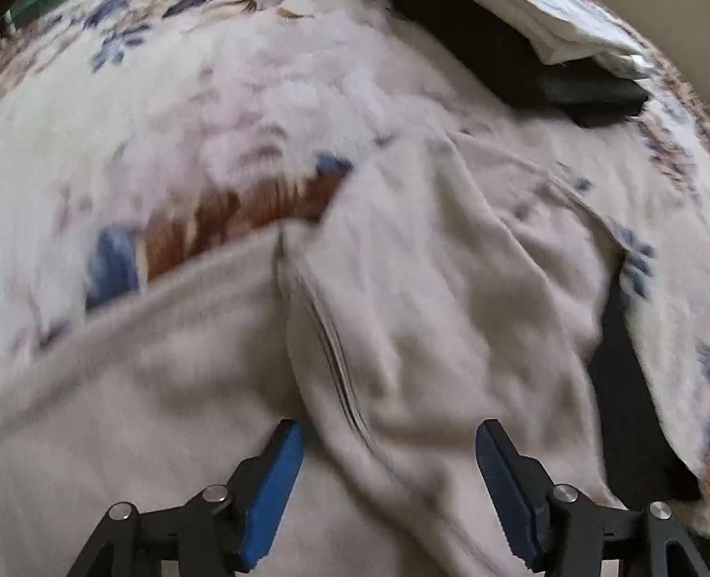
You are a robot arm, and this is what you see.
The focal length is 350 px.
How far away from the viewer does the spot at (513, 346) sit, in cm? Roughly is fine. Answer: 15 centimetres.
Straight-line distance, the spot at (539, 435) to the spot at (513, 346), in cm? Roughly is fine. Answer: 5 centimetres.
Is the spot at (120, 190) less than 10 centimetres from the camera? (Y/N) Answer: N.
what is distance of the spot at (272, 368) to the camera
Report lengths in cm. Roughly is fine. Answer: 14 centimetres.
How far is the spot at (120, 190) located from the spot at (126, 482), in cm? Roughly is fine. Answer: 15 centimetres.
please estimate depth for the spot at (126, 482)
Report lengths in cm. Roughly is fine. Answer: 11 centimetres.
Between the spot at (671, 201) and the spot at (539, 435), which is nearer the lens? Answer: The spot at (539, 435).
